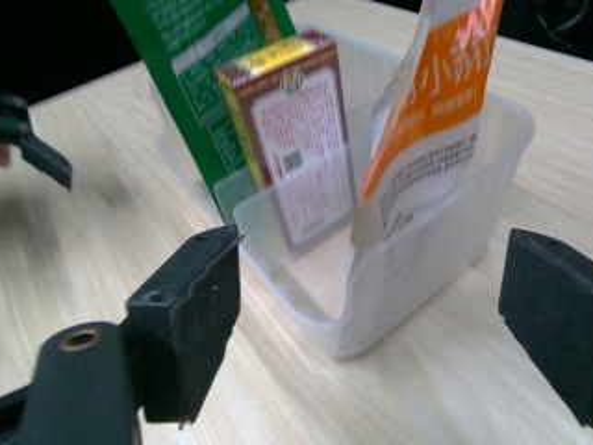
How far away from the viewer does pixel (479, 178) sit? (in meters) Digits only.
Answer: 0.170
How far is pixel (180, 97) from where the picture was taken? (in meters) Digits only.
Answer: 0.208
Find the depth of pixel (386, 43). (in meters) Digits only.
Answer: 0.473
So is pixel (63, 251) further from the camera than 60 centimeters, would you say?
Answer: No
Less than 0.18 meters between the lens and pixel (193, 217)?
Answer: No
